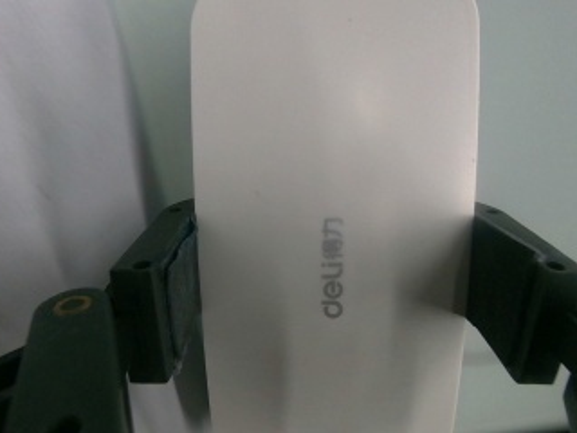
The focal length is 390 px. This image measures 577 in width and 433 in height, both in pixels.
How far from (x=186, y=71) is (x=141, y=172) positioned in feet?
0.103

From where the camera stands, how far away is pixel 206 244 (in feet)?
0.291

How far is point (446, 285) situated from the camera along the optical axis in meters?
0.089

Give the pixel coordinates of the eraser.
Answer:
[334,181]

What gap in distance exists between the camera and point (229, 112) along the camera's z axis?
0.084 meters

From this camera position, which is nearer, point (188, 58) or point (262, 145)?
point (262, 145)

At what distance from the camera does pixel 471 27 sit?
0.082 metres

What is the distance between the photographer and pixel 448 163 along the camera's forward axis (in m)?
0.085

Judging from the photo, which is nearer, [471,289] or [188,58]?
[471,289]

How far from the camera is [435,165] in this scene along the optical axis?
85 millimetres

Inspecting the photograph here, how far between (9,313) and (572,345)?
107 millimetres

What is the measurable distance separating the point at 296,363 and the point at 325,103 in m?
0.059

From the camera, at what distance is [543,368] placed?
7.3 cm

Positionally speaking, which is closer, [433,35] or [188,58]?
[433,35]

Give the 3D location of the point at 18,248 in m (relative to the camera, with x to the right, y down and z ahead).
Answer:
(-0.056, 0.007, 0.083)

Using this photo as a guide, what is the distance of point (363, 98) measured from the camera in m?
0.083

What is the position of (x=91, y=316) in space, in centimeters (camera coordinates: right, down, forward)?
(-3.1, 1.6, 6.3)

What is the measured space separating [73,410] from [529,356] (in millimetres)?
75
